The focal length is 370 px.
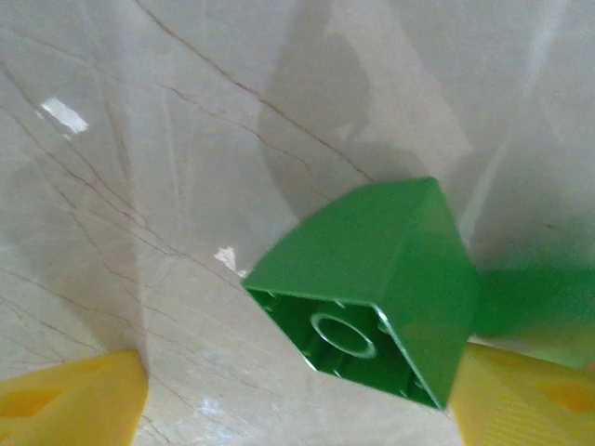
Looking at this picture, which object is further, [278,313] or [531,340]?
[531,340]

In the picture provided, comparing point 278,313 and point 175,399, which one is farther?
point 175,399

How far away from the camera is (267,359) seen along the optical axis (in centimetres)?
9.7

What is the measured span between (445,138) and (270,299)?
0.048m

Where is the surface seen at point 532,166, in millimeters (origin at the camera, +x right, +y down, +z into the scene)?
(53, -13, 79)

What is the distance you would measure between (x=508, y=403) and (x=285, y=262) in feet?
0.160

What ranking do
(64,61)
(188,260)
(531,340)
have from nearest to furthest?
(64,61), (188,260), (531,340)

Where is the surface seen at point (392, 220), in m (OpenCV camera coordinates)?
(0.018, -0.001, 0.066)

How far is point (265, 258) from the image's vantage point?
0.073m

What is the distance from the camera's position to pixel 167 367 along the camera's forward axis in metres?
0.094

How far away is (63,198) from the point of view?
0.230 ft

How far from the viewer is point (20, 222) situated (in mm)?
71

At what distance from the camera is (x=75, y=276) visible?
0.257 feet

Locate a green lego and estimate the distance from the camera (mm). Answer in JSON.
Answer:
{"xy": [372, 279], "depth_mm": 57}

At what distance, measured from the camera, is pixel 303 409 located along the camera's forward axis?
4.26 inches

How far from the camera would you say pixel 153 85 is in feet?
0.206

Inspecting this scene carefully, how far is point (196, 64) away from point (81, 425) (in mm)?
67
